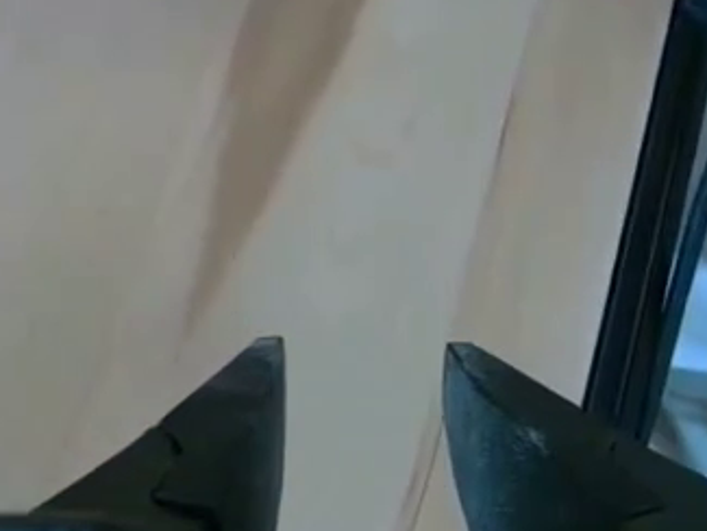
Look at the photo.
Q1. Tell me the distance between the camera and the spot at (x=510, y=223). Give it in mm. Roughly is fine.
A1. 213

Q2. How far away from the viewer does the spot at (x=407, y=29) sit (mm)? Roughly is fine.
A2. 201

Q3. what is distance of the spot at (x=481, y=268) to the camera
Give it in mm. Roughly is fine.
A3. 208

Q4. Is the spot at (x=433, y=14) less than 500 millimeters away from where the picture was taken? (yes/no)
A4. Yes.

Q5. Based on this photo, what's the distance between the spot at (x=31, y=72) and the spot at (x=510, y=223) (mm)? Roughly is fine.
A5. 137

